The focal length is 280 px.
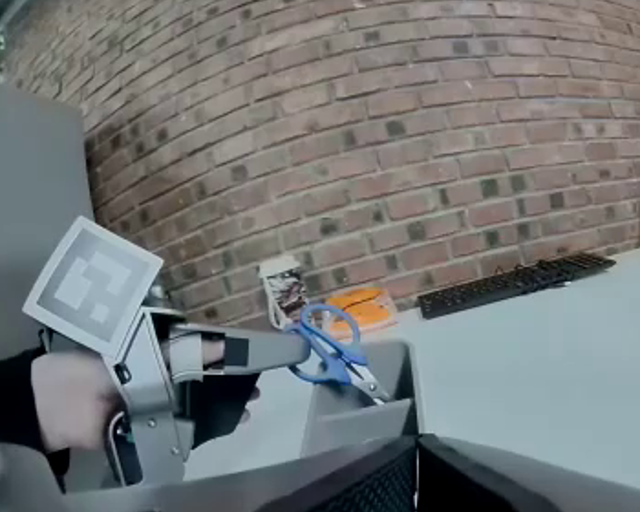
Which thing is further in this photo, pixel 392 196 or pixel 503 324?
pixel 392 196

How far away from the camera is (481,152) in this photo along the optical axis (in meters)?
0.54

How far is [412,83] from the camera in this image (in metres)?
0.56

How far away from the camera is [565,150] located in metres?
0.49

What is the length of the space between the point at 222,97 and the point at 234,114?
0.06 meters

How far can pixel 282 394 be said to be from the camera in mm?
398

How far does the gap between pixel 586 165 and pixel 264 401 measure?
0.87 metres

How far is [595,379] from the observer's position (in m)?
0.16

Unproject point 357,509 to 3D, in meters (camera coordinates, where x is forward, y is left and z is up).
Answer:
(0.059, -0.005, -0.071)

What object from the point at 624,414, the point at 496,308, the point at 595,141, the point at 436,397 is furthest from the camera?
the point at 595,141

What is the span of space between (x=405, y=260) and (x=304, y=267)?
23.0cm

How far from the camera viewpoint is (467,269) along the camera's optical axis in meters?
0.57

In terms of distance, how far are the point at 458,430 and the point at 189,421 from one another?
8.81 inches

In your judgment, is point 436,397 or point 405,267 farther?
point 405,267

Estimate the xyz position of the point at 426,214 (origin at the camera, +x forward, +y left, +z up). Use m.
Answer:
(0.581, -0.229, 0.097)

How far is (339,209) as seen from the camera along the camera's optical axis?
0.62m

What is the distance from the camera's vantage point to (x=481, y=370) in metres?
0.27

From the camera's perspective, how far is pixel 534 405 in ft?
0.58

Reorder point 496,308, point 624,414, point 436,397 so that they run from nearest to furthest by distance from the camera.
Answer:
1. point 624,414
2. point 436,397
3. point 496,308

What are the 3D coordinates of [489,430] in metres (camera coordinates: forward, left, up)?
(0.178, -0.138, -0.153)

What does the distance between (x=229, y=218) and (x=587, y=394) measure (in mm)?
726

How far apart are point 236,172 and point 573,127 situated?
0.82 metres

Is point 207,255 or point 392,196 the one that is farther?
point 207,255
